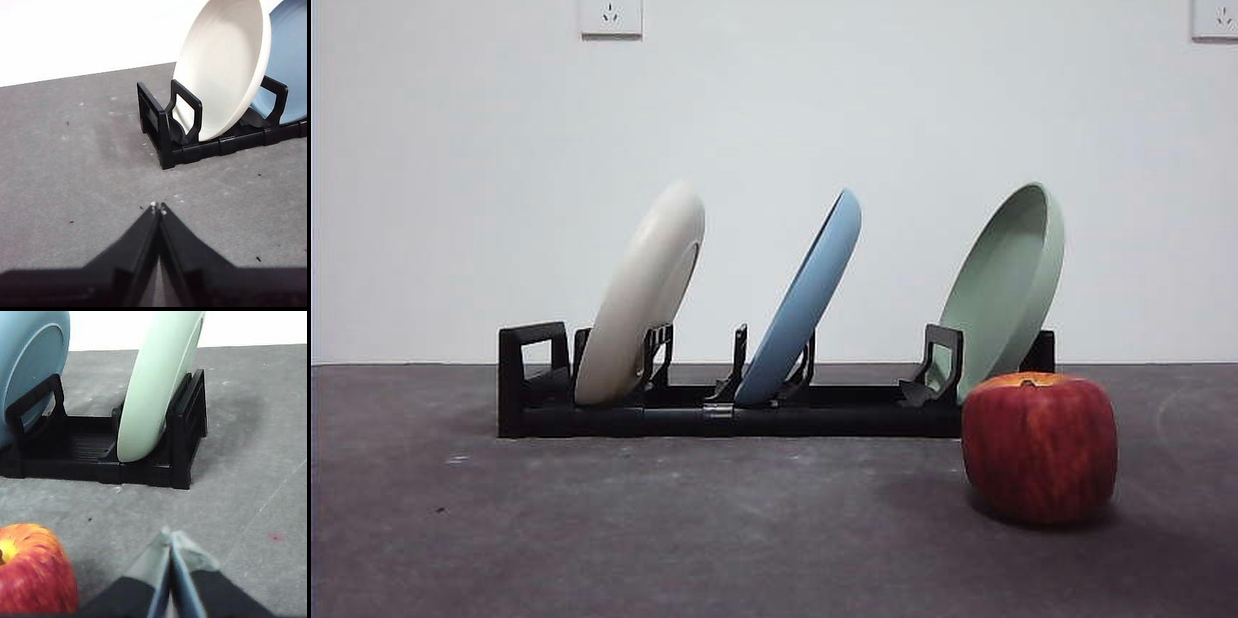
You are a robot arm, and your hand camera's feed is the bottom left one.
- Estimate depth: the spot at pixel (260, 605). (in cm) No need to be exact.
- Around 8 cm
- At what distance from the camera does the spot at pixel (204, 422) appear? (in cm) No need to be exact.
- Around 44 cm
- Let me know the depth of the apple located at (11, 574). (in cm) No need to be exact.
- Around 21 cm
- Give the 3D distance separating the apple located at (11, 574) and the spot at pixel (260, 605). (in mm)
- Around 163 mm
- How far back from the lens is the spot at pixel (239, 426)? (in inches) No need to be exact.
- Around 18 in
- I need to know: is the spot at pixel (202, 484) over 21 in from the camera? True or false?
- False
